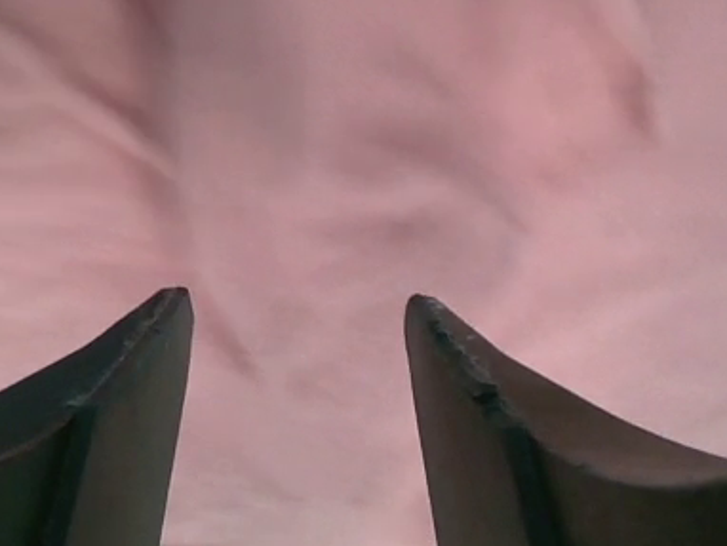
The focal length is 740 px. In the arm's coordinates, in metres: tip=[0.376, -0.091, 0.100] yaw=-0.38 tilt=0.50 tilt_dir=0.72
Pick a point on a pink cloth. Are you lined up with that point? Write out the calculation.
Pink cloth: at (311, 35)
Going straight down, the gripper lands at: (234, 165)
Gap right in the picture: about 0.023 m
Gap up in the picture: about 0.039 m
Picture right, in the arm's axes = (cos(yaw), sin(yaw)) = (cos(-0.38), sin(-0.38)) = (0.929, -0.371)
Picture up, in the arm's axes = (-sin(yaw), cos(yaw)) = (0.371, 0.929)
Move = gap right * picture right + gap up * picture up = 0.023 * (0.929, -0.371) + 0.039 * (0.371, 0.929) = (0.036, 0.028) m
Target = tip + move = (0.376, -0.091) + (0.036, 0.028) = (0.412, -0.063) m
Length of the move = sqrt(0.036^2 + 0.028^2) = 0.046 m
Lined up (within 0.02 m)? 0.046 >= 0.02, so no
